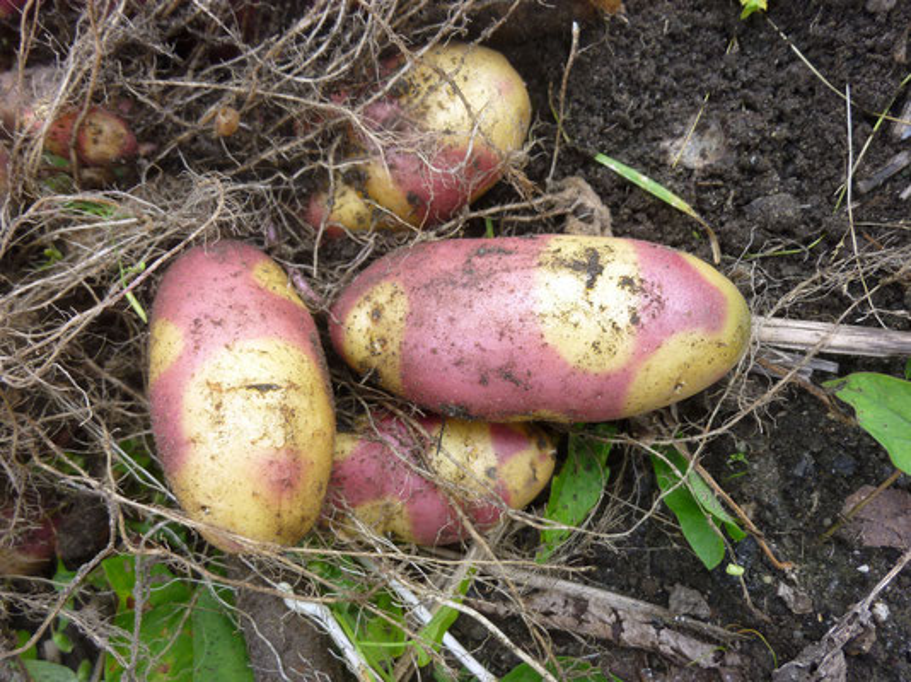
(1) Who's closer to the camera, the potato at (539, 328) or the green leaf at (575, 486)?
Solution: The potato
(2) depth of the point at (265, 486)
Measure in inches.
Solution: 9.4 inches
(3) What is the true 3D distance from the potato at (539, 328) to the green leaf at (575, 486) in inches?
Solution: 2.5 inches
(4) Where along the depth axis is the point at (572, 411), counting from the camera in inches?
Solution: 10.3 inches
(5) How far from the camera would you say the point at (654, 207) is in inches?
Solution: 11.5 inches
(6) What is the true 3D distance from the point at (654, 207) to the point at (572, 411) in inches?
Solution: 2.8 inches
